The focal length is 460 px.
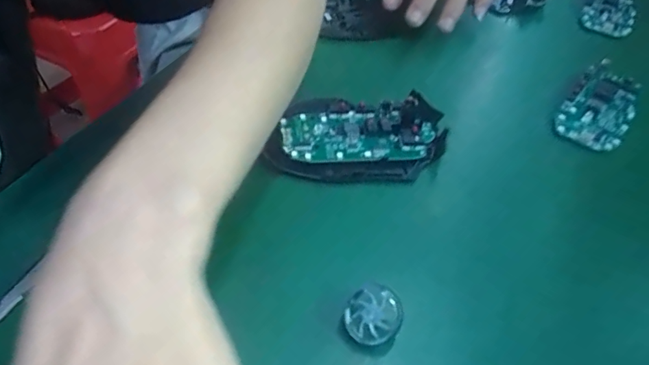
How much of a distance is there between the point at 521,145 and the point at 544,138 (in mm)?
33

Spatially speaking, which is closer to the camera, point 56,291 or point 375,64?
point 56,291

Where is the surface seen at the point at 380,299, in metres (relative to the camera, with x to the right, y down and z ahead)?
(0.025, 0.053, 0.210)

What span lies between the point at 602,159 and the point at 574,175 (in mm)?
25

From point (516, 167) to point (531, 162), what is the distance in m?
0.019

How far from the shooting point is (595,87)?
35.4 cm

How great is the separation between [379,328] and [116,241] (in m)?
0.120

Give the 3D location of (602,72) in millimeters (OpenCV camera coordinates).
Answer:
(212, -84, 353)

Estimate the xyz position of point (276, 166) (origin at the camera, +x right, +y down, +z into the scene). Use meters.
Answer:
(-0.029, -0.010, 0.278)

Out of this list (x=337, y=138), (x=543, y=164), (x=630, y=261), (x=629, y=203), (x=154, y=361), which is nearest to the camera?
(x=154, y=361)

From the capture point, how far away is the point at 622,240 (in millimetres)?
433

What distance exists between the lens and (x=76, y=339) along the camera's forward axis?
0.128 metres

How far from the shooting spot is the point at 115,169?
157 mm

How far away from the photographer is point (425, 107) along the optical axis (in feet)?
1.012

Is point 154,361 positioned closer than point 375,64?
Yes

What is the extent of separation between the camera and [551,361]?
503mm

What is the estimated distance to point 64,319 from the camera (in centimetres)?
13.3

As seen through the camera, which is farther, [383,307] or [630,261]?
[630,261]

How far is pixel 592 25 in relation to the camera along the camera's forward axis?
0.417m

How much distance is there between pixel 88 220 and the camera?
0.484 ft

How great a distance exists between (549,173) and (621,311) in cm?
23.8

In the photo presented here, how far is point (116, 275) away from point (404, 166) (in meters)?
0.187

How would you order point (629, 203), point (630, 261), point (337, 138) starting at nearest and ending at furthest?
point (337, 138) < point (629, 203) < point (630, 261)
